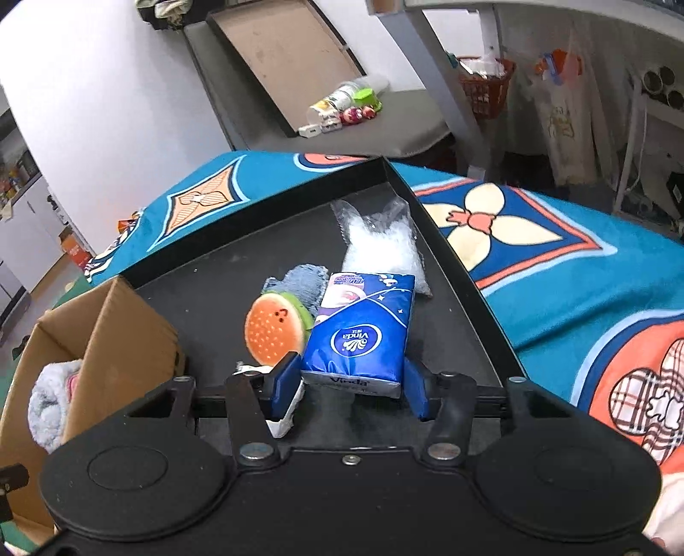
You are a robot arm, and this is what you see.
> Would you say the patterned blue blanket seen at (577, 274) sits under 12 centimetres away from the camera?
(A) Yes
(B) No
B
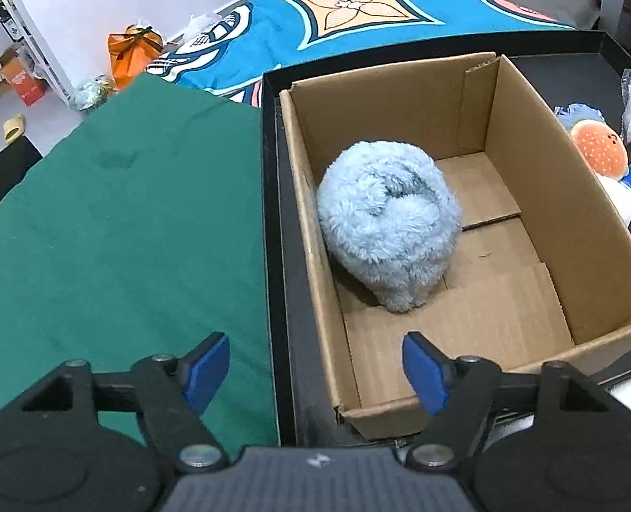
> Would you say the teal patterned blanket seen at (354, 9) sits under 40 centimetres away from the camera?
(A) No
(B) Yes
A
